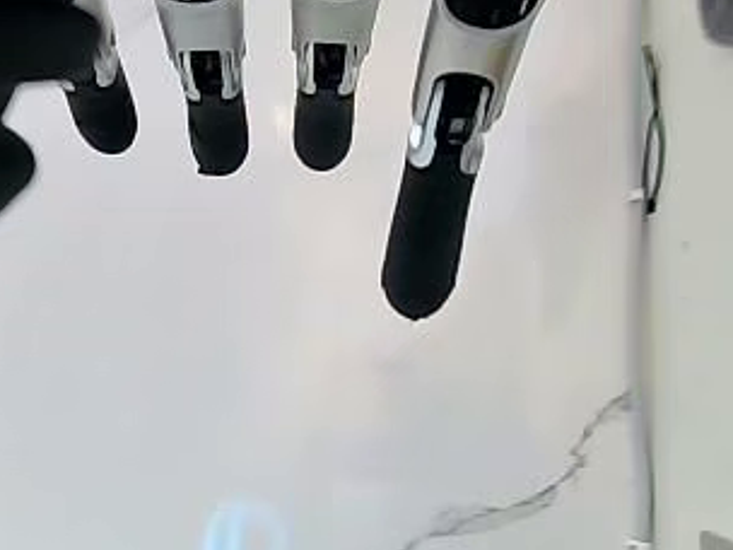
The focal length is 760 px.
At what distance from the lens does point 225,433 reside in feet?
1.636

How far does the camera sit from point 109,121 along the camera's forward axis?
6.46 inches

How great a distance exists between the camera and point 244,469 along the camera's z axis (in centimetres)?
49.5

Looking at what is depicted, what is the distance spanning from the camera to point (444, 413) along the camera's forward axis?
1.632 feet

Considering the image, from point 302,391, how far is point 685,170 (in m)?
0.261

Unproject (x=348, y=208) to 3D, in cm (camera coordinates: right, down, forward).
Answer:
(-1.2, -4.6, 52.1)

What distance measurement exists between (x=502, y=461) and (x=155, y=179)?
0.301 metres

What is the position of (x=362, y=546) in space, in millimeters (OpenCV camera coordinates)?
(-3, 171, 486)

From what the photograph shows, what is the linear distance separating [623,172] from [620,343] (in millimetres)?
111

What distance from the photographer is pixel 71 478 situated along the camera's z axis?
1.625 ft

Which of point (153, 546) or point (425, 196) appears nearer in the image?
point (425, 196)

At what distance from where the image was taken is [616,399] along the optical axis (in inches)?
19.53

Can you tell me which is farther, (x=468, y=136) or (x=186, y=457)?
(x=186, y=457)

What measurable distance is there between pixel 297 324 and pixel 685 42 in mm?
283

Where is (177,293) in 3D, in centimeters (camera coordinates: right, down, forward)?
(-13.1, 1.2, 51.5)

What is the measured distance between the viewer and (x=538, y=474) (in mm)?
490

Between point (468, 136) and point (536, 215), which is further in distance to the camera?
point (536, 215)

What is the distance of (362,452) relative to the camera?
495 millimetres

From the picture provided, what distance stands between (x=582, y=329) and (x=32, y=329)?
1.216 feet

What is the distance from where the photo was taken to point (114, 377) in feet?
1.659

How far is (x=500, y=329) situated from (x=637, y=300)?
0.085 meters
